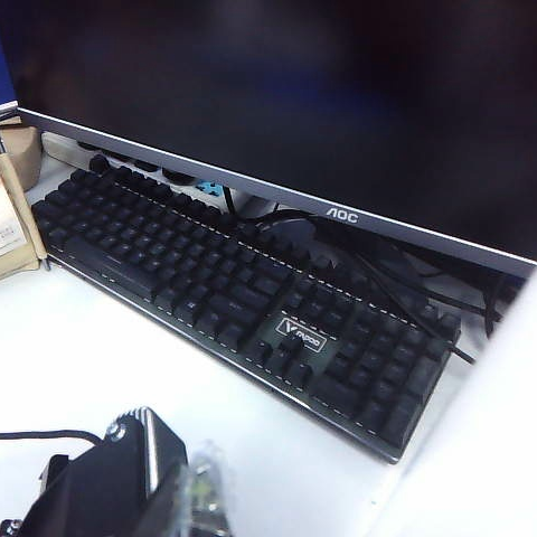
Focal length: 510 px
Input: Farther one, the black keyboard at (226, 282) or the monitor at (423, 123)?
Output: the black keyboard
Input: Kindly provide the distance between the monitor at (423, 123) and the black keyboard at (226, 282). (Unit: cm)
Output: ~21.8 cm
Input: Could you tell me how long the black keyboard at (226, 282) is in the real world (cm)?
Output: ~42.7 cm
